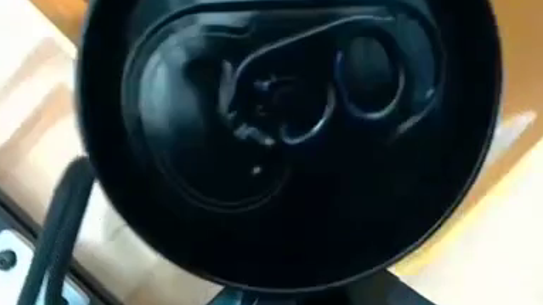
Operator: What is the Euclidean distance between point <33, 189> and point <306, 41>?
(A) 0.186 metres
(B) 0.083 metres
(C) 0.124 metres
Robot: A
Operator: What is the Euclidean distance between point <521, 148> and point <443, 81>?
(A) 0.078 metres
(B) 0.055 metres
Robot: A
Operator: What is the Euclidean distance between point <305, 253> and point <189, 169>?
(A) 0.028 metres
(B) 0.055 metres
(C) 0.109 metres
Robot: A
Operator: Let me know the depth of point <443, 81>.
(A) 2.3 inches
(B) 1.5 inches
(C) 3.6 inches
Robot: C
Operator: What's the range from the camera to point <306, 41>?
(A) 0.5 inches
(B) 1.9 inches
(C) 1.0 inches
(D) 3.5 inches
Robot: D
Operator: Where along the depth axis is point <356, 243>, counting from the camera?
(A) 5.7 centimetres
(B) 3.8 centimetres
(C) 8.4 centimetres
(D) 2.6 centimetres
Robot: C
